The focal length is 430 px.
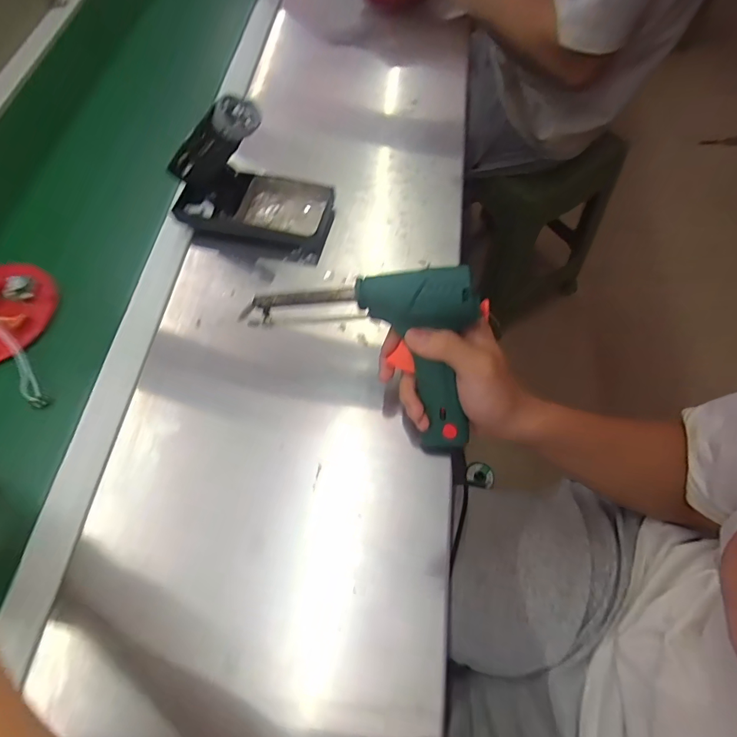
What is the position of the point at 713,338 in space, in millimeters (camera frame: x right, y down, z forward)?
(1240, -109, 1552)

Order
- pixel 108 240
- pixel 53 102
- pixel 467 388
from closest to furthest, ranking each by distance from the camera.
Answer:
pixel 467 388 < pixel 53 102 < pixel 108 240

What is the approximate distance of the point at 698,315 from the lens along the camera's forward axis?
5.017 ft

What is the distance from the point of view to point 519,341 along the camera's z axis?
1.714 metres

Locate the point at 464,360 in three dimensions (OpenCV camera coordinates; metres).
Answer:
(0.070, -0.006, 0.313)

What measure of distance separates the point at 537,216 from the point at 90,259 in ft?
2.888

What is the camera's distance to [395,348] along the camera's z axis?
34.9 centimetres

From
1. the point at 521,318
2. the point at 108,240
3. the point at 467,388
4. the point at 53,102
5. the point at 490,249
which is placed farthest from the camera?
the point at 521,318

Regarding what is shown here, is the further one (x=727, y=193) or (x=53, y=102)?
(x=727, y=193)

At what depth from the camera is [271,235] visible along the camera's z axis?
0.465 metres

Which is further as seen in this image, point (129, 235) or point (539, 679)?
point (129, 235)

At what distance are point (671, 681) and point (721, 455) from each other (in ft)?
0.597

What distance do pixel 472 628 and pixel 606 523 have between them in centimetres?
17.3

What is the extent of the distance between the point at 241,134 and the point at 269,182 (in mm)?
90

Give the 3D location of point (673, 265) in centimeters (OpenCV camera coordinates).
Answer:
(105.1, -35.7, 148.9)

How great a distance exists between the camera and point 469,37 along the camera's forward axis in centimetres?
73.5

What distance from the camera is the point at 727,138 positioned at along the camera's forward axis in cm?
140.7

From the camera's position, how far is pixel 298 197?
1.612 ft

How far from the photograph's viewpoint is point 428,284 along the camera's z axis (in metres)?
0.314

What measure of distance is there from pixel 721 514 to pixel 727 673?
4.60 inches

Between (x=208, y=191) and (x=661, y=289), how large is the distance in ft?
5.274

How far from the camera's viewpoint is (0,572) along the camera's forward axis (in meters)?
0.416

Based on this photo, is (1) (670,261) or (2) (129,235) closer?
(2) (129,235)
